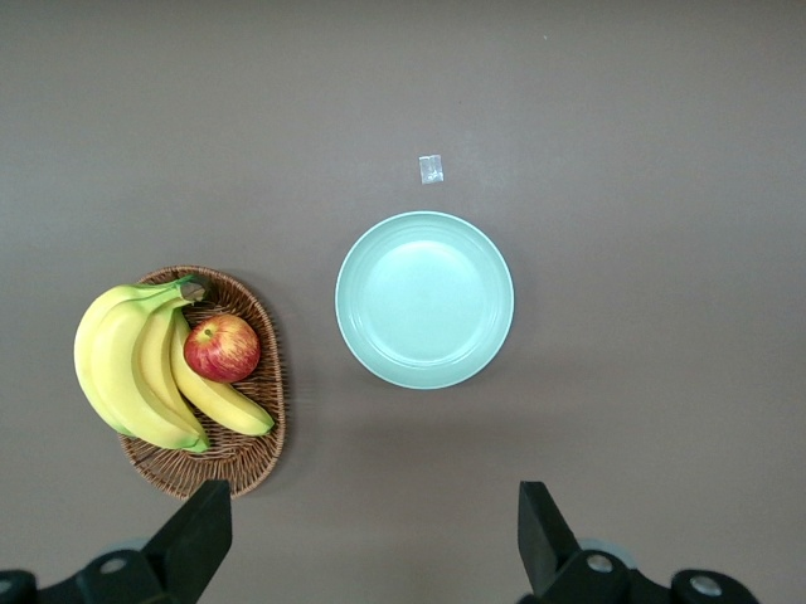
Claim one: the red-yellow apple is bigger than the plate at (423, 286). Claim two: the plate at (423, 286) is bigger than the red-yellow apple. Which claim is false, claim one or claim two? Format: JSON -> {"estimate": "claim one"}
Comparing the red-yellow apple with the plate at (423, 286), is it an error to call the red-yellow apple the smaller one? Format: JSON -> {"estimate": "no"}
To blur out the red-yellow apple for privacy, which half of the image should I blur, right or left? Format: JSON -> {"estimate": "left"}
For a narrow frame that holds only half the photo, right or left, which half should go in so the part of the brown wicker basket at (239, 458) is included? Format: JSON -> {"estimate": "left"}
